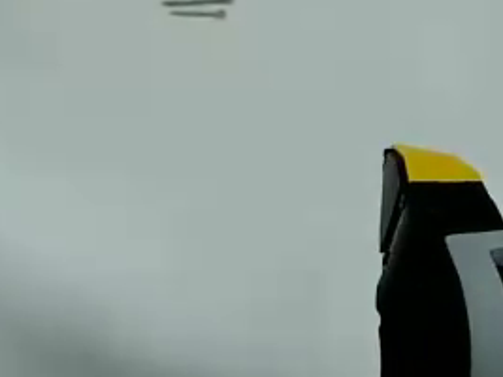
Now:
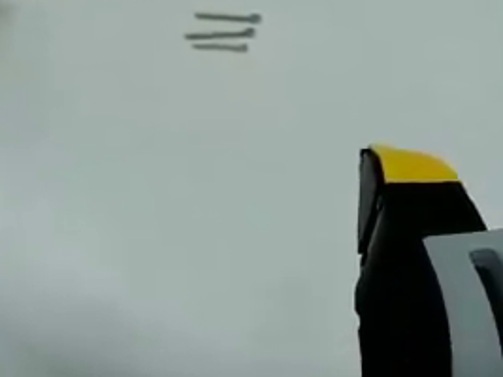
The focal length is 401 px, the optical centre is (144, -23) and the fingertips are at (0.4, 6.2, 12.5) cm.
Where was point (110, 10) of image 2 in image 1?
out of view
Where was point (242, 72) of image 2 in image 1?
[220, 40]
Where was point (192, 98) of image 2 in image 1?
[169, 65]
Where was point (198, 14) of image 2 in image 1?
out of view
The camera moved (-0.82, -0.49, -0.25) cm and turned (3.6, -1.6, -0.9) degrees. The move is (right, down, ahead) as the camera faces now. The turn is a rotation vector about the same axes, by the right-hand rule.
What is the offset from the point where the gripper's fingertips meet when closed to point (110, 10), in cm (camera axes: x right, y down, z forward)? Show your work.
Same point in image 1: out of view, so can't triangulate
Estimated depth ≈ 34.6 cm
Right of the camera = (x - centre x) · depth / focal length = (110 - 144) · 34.6 / 401 = -2.9 cm
Down from the camera = (y - centre y) · depth / focal length = (10 - (-23)) · 34.6 / 401 = 2.8 cm
Offset = (right, down, depth) - fingertips = (-2.9, 2.8, 34.6) - (0.4, 6.2, 12.5) = (-3.3, -3.4, 22.1) cm
Between the fingers? no
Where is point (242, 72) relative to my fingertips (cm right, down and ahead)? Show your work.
Same point in image 1: (220, 40)
Lens distortion: too large to triangulate
Estimated depth ≈ 26.1 cm
Right of the camera ≈ 6.6 cm
Down from the camera ≈ 6.5 cm
Offset = (right, down, depth) - fingertips = (6.6, 6.5, 26.1) - (0.4, 6.2, 12.5) = (6.2, 0.3, 13.6) cm
Between the fingers? no
